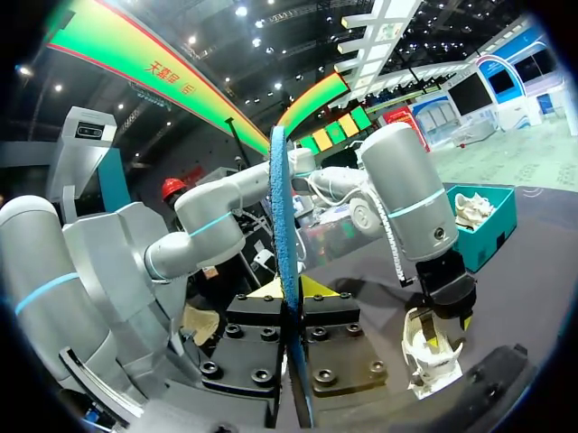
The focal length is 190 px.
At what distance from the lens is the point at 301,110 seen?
716.4 cm

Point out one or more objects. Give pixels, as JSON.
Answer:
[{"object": "insole", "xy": [277, 207]}]

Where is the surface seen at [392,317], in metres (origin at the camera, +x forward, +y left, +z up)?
(0.428, -0.285, -0.318)

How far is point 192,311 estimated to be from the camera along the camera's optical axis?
5.953ft

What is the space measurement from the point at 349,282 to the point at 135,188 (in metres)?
8.76

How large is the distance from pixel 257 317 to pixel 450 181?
4.28 metres

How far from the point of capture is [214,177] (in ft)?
17.29

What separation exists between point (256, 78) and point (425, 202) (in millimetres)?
7265

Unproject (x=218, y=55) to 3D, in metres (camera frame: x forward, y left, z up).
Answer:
(4.116, 2.275, 4.630)

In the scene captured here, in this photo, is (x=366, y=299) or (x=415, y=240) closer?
(x=415, y=240)

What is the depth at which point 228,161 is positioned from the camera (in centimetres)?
707.4

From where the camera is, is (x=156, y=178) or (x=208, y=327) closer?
(x=208, y=327)

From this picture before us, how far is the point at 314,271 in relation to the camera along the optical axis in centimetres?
103.1

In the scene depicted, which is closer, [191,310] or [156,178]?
[191,310]

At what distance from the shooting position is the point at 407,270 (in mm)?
590

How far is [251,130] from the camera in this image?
7239 mm

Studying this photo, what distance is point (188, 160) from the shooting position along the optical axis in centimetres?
671.7

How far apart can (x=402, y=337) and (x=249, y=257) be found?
2050mm
